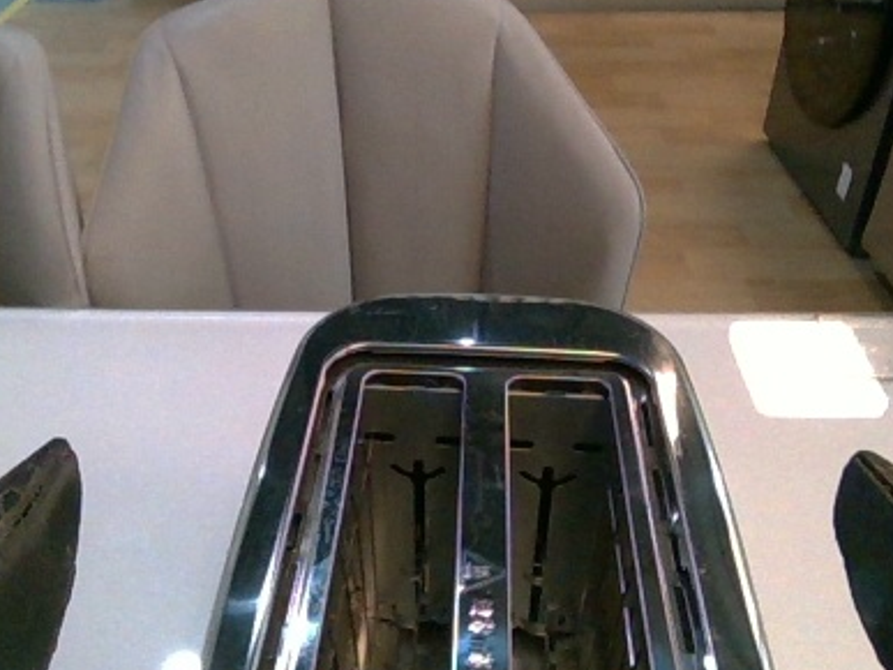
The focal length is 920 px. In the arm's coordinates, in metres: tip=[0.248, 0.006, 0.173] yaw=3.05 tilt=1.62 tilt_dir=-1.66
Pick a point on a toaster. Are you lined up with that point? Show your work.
Toaster: at (485, 631)
Spot straight below the gripper: below the image
Error right in the image ≈ 0.017 m
Error up in the image ≈ 0.101 m
Image right, in the arm's axes = (cos(yaw), sin(yaw)) = (cos(3.05), sin(3.05)) = (-0.996, 0.091)
Image up, in the arm's axes = (-sin(yaw), cos(yaw)) = (-0.091, -0.996)
Move = error right × image right + error up × image up = 0.017 × (-0.996, 0.091) + 0.101 × (-0.091, -0.996) = (-0.026, -0.099) m
Target = tip + move = (0.248, 0.006) + (-0.026, -0.099) = (0.222, -0.093) m
Length of the move = √((-0.026)² + (-0.099)²) = 0.102 m
Lined up (within 0.02 m)? 0.102 ≥ 0.02, so no
